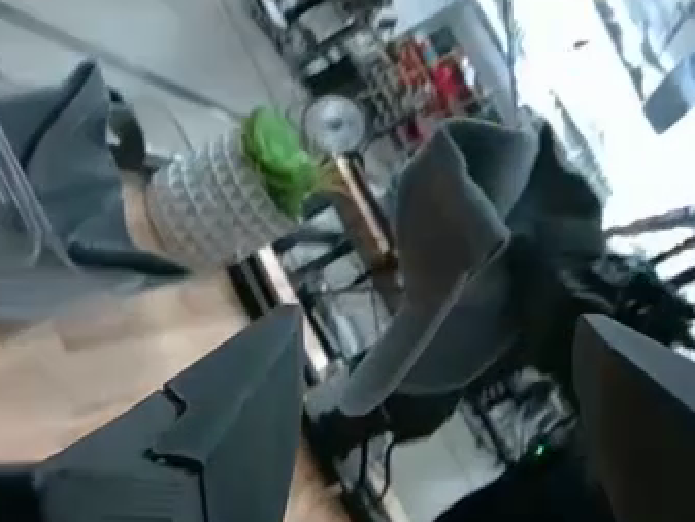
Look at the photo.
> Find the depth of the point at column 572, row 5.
489.8 cm.
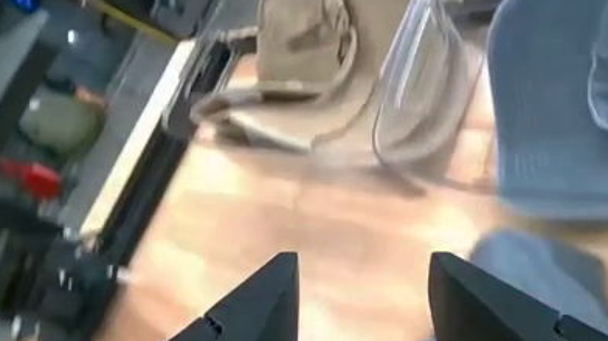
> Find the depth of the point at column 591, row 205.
25.1 cm.
